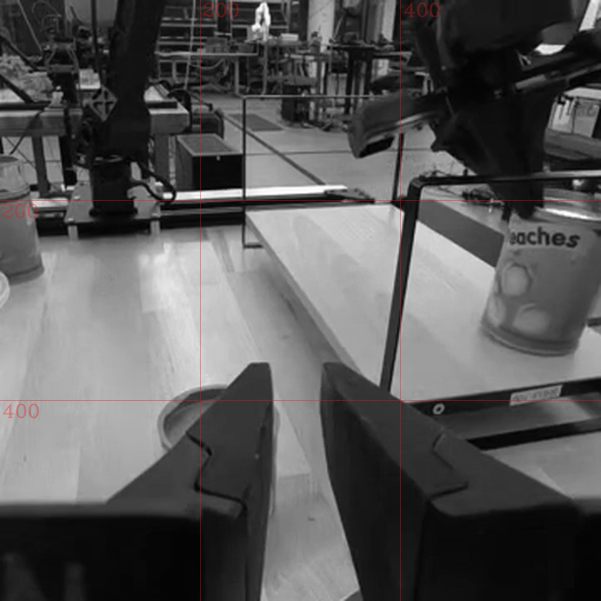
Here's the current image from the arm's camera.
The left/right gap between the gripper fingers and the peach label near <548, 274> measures 18.3 centimetres to the right.
